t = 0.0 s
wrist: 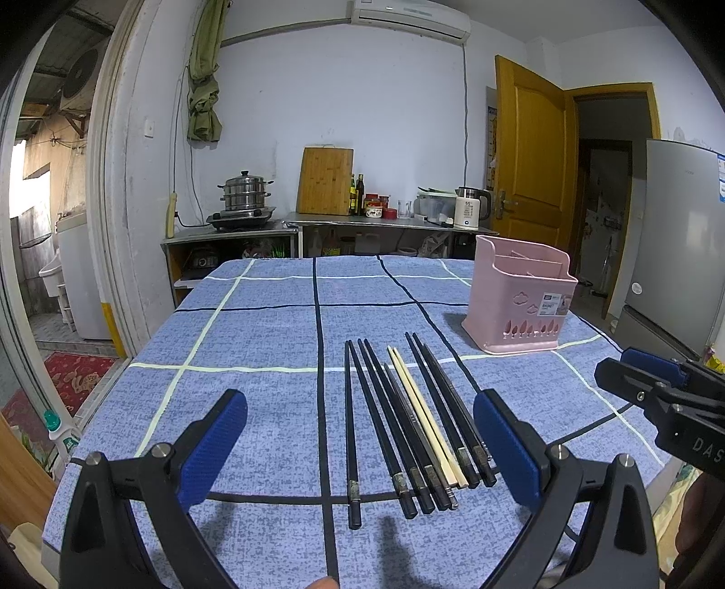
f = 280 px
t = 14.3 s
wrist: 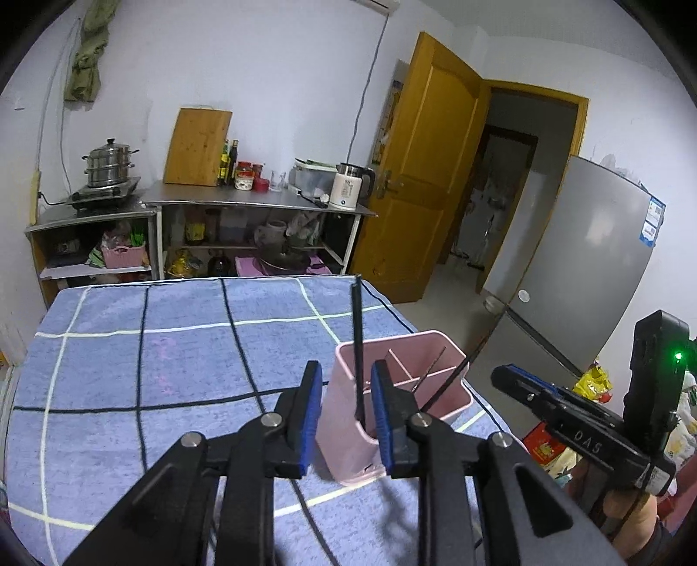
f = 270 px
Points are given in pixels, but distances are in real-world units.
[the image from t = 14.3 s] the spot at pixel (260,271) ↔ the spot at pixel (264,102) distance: 3.3 feet.
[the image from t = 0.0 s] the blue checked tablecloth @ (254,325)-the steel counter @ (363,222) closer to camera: The blue checked tablecloth.
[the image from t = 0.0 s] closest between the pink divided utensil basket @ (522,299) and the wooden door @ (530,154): The pink divided utensil basket.
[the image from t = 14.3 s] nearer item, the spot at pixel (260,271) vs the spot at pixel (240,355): The spot at pixel (240,355).
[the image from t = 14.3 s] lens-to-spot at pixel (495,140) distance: 8.7 feet.
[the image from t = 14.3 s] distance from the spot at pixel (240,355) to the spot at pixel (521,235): 9.8 feet.
